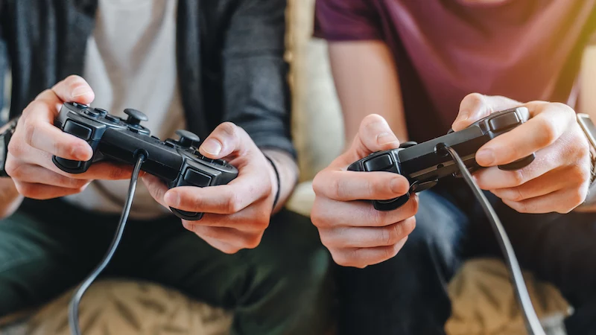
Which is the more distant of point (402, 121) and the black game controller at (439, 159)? It's point (402, 121).
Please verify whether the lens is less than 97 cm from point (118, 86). Yes.
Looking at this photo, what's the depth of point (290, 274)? About 69.5 cm.
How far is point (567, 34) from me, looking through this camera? Roughly 68.4 cm from the viewpoint.
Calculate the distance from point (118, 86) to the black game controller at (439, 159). Roughly 41.5 cm in a straight line.
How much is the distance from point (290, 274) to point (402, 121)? Best guess: 22.1 cm.
